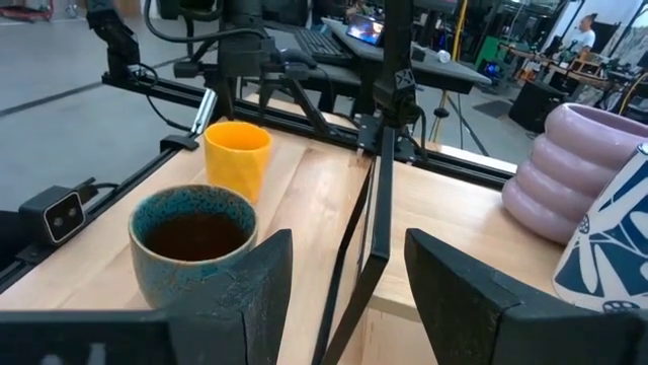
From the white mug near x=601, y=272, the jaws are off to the left as seen in the photo.
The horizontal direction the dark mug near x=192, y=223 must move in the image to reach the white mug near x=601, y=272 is right.
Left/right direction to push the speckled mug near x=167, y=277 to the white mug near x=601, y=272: right.
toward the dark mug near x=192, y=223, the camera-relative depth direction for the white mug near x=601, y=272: farther
